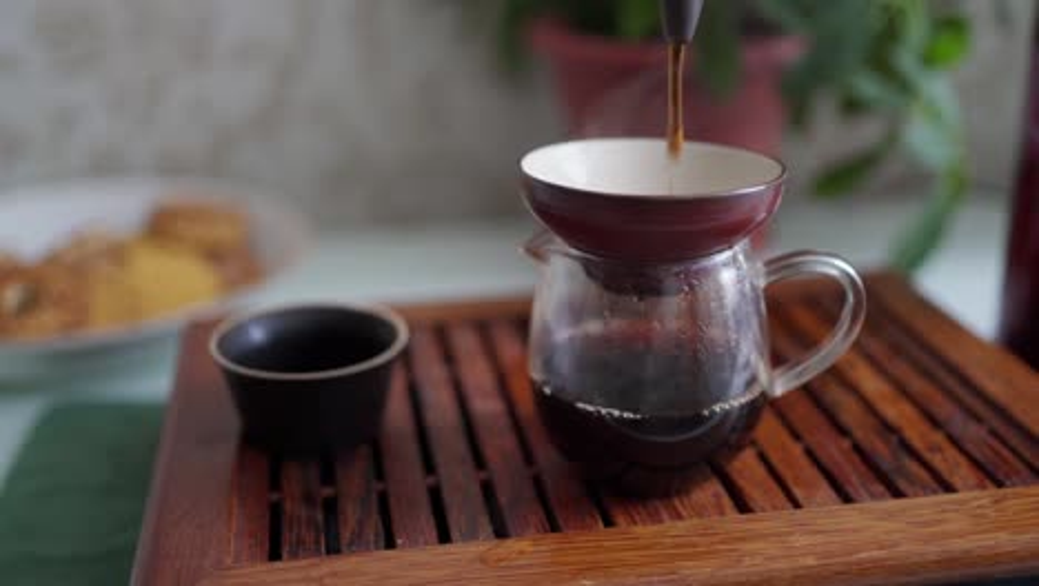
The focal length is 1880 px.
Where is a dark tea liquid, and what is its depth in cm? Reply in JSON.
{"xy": [633, 431], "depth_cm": 62.0}
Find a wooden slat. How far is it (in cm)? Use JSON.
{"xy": [449, 440], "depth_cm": 68.0}
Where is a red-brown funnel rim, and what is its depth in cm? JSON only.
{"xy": [651, 169], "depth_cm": 65.6}
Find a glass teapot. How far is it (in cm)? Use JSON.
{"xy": [662, 358], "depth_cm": 62.5}
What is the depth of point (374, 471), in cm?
65.9
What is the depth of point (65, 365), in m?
0.806
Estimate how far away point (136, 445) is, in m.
0.735
